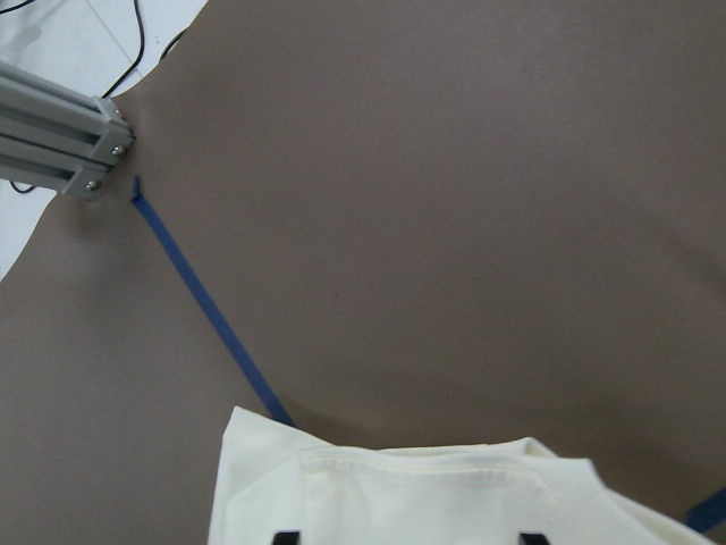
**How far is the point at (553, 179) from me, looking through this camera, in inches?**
Around 10.0 inches.

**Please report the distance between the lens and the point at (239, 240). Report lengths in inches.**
Around 13.0 inches.

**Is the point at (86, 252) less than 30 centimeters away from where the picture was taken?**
Nope.

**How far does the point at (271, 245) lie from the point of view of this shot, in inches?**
Around 12.6 inches.

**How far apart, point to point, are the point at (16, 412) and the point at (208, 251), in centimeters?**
Around 22.5 centimeters.

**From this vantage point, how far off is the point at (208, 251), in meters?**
Around 0.341 meters.

